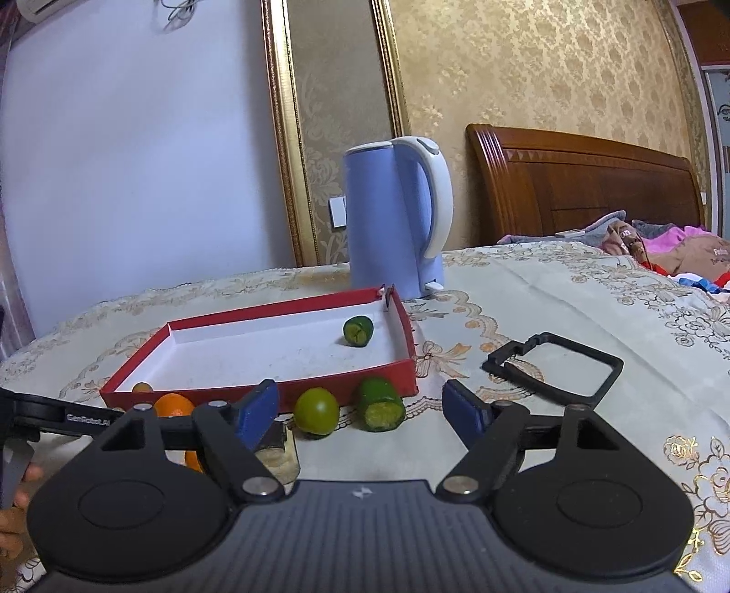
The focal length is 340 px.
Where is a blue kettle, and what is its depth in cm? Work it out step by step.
Pixel: (399, 198)
Edges: (395, 138), (404, 299)
Size in the image = sqrt((404 - 395)^2 + (299 - 138)^2) = 161 px
Real size: about 23.1 cm
Distance from the camera = focal length * real size / size in the image = 340 * 23.1 / 161 = 48.8 cm
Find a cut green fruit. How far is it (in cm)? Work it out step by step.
Pixel: (358, 328)
Edges: (358, 315), (358, 346)
Size in the image = 346 - 315 = 31 px
Real size: about 3.3 cm
Distance from the camera = focal length * real size / size in the image = 340 * 3.3 / 31 = 36.2 cm
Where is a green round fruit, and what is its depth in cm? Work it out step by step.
Pixel: (315, 408)
Edges: (294, 405), (339, 416)
Size in the image = sqrt((339 - 294)^2 + (416 - 405)^2) = 46 px
Real size: about 3.4 cm
Distance from the camera = focal length * real size / size in the image = 340 * 3.4 / 46 = 25.1 cm
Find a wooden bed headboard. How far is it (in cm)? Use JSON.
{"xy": [548, 182], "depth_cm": 105.3}
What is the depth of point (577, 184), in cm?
107.4
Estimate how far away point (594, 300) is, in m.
0.387
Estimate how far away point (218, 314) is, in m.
0.438
